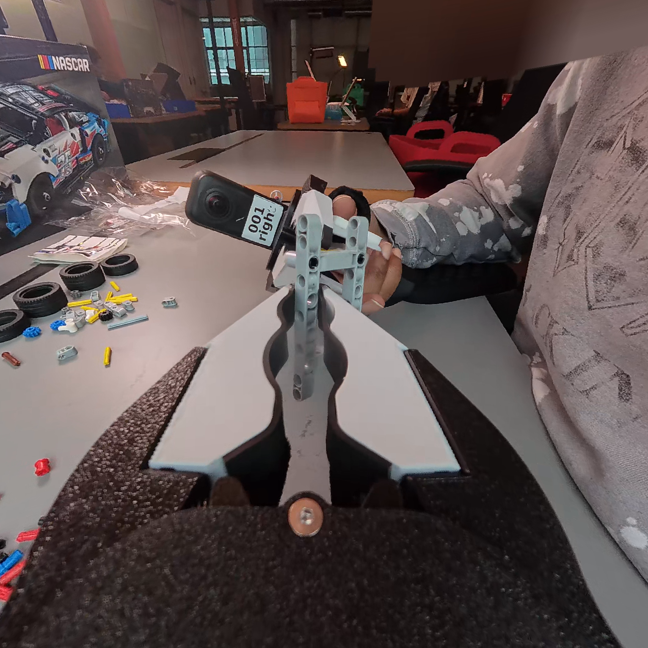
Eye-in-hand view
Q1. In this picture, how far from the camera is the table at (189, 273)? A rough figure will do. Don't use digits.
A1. Forty-one centimetres

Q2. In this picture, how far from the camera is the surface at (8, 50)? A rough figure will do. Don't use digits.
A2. Forty-one centimetres

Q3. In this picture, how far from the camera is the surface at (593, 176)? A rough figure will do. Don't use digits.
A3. Twenty-three centimetres

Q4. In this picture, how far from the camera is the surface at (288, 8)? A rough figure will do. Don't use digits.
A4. Four hundred eighty-four centimetres

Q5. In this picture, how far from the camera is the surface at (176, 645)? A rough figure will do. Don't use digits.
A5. Four centimetres

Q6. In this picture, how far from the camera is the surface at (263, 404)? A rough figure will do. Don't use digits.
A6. Eight centimetres

